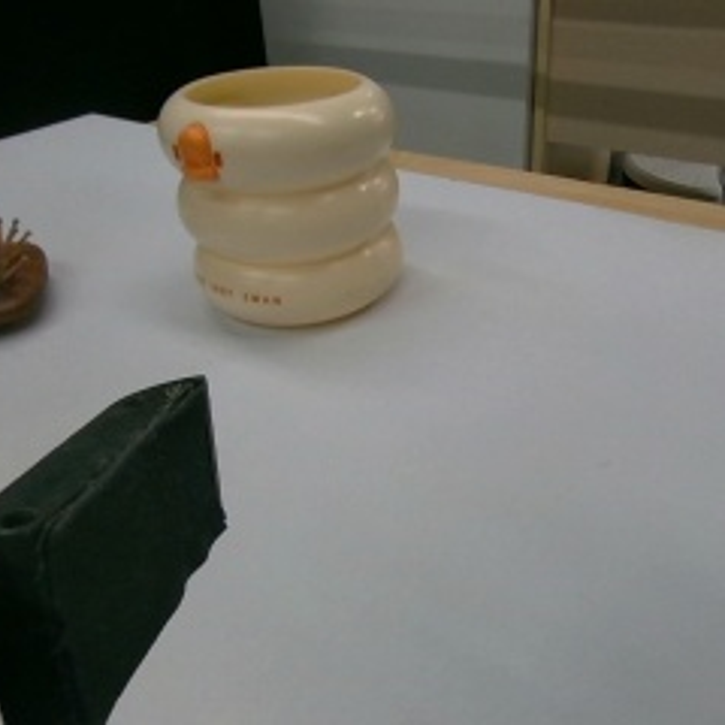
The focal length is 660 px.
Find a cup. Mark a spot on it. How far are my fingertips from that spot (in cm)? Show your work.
Where the fingertips would meet: pixel (500, 400), depth: about 11.2 cm
Cup: pixel (285, 194), depth: about 27.0 cm
Ahead = object depth - fingertip depth = 27.0 - 11.2 = 15.8 cm
Right of the fingertips: about -7.6 cm
Down from the fingertips: about -7.5 cm
Total distance = sqrt(ahead^2 + right^2 + down^2) = sqrt(15.8^2 + (-7.6)^2 + (-7.5)^2) = 19.1 cm
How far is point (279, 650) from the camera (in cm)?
17.4
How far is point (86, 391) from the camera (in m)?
0.270
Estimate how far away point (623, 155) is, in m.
1.892
